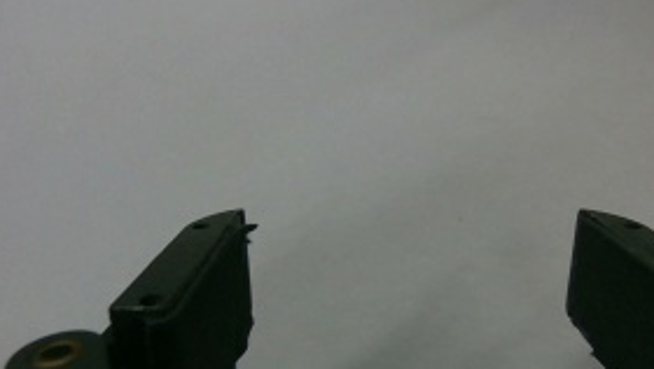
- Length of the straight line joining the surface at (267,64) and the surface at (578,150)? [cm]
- 12.6 cm.
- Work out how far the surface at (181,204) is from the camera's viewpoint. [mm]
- 177 mm.
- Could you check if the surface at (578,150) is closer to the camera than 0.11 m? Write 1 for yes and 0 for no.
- 0
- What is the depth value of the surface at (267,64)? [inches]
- 8.4 in.
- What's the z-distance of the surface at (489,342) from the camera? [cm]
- 12.5 cm.
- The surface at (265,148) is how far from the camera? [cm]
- 18.5 cm.
